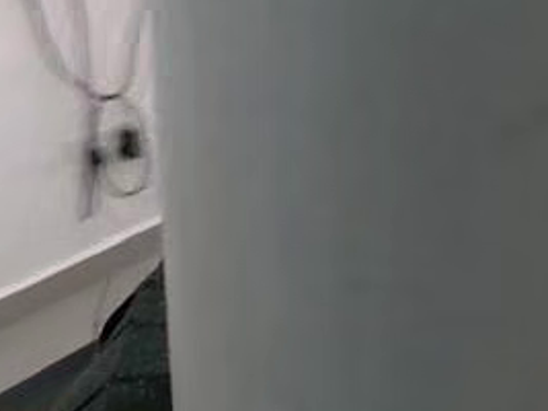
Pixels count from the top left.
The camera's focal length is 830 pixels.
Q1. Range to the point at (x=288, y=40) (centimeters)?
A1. It's about 4.9 cm away.

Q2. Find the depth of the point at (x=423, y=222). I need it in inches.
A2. The depth is 2.0 in.

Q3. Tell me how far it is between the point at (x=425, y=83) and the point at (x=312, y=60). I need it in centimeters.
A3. ~0.7 cm

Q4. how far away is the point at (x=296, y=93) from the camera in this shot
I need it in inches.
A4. 2.0 in.

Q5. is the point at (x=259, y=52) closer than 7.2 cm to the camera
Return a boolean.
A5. true

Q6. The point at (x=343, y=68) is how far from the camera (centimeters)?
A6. Its depth is about 4.8 cm.

